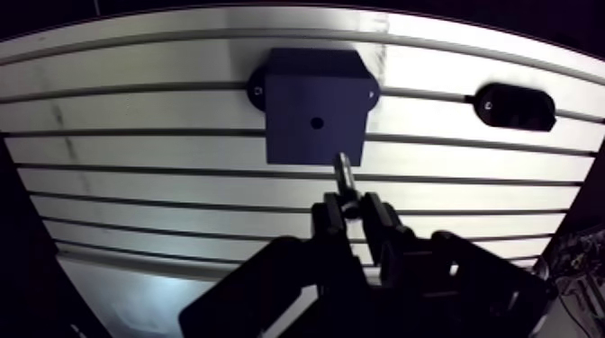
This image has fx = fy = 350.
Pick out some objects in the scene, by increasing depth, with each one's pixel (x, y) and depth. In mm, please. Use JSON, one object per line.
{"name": "dark blue box", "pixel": [318, 102], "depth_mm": 240}
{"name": "black plastic part", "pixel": [500, 105], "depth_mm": 288}

